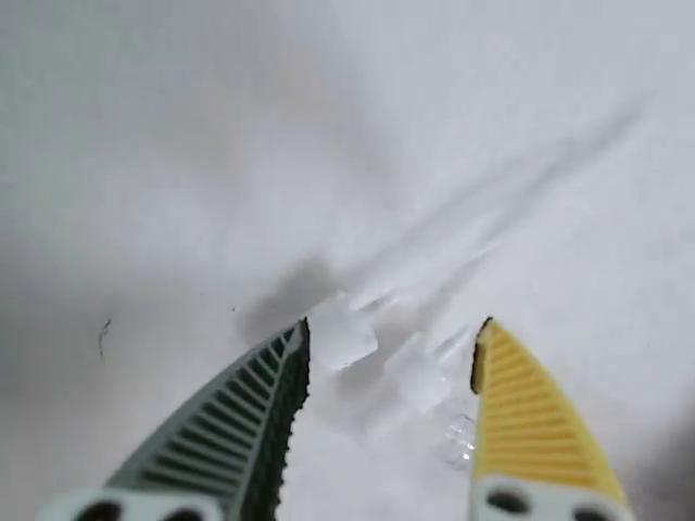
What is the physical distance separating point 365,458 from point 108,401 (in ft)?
0.307

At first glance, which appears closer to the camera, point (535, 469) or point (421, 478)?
point (535, 469)

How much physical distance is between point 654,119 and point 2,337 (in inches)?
8.77

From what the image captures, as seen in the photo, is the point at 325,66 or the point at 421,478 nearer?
the point at 325,66

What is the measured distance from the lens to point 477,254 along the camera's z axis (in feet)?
0.538

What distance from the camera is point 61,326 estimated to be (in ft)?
0.535

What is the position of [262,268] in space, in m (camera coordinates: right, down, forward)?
(-0.028, 0.002, 0.162)

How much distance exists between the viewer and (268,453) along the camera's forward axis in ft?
0.304

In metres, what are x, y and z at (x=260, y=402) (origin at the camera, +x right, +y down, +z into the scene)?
(-0.018, 0.028, 0.100)

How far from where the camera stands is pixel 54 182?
152mm

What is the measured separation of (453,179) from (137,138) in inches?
3.89

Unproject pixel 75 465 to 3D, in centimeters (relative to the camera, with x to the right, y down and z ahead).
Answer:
(-9.8, 7.3, 17.7)

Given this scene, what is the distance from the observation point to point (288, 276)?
0.163 metres

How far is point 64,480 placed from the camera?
0.178 meters

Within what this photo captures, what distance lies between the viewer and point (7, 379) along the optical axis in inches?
6.57

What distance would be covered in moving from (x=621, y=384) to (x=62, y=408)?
0.199 metres

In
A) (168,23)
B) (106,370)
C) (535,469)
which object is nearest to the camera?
(535,469)

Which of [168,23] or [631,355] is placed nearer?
[168,23]

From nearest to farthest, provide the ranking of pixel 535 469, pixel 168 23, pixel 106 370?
1. pixel 535 469
2. pixel 168 23
3. pixel 106 370

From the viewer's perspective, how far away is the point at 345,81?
149 mm

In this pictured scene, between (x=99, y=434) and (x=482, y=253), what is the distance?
0.485 ft

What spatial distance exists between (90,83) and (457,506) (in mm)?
194

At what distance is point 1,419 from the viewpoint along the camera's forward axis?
0.171 meters
